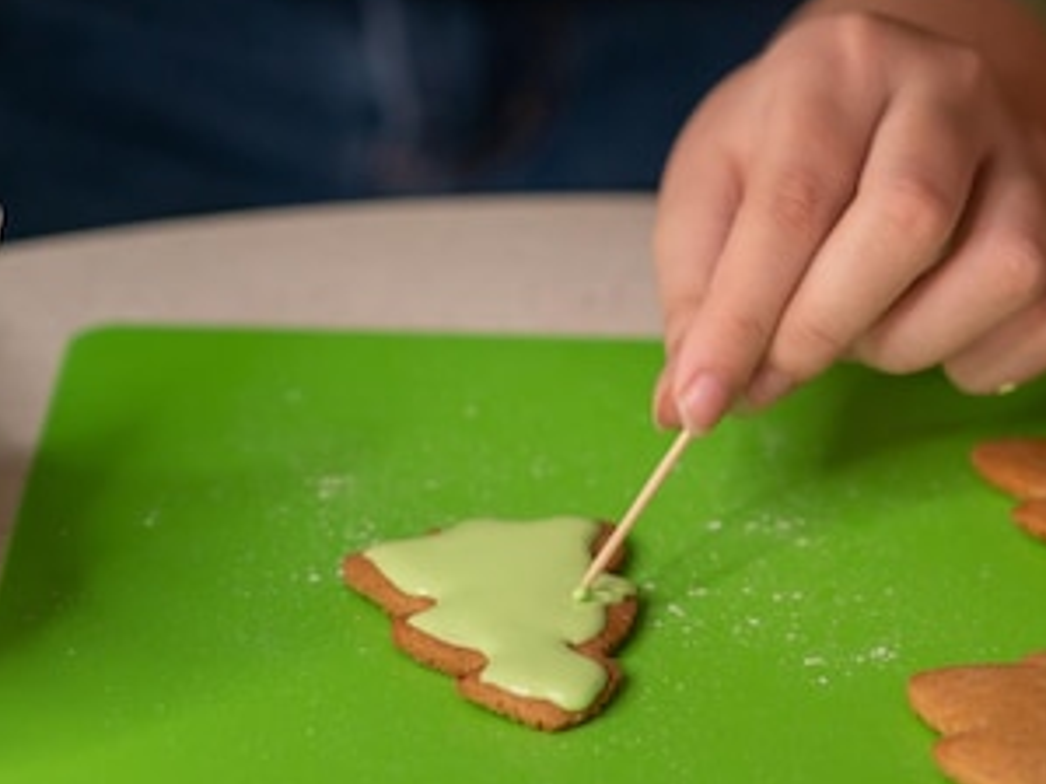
How far off is the green silicone mat located at [732, 652] from the cookie with icing located at [505, 614]?
approx 0.06 meters
What distance separates the cookie with icing located at [505, 614] from the camera?
Close to 1.33 meters.
At what distance from the camera does the wooden toothpick located at [634, 512] appear?
1.36 meters or so.
From where this photo was taken, how far away is the green silicone mat?
Looks like 1.33 meters.
